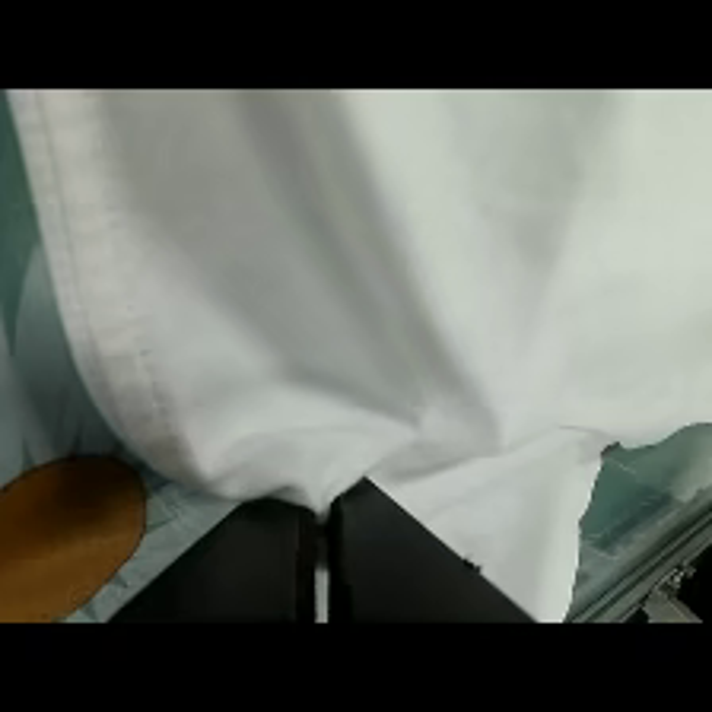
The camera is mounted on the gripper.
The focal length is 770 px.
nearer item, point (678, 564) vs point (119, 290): Point (119, 290).
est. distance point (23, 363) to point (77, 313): 0.4 inches.
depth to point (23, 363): 4.6 inches.
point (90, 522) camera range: 5.5 inches.
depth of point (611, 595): 18.1 inches.
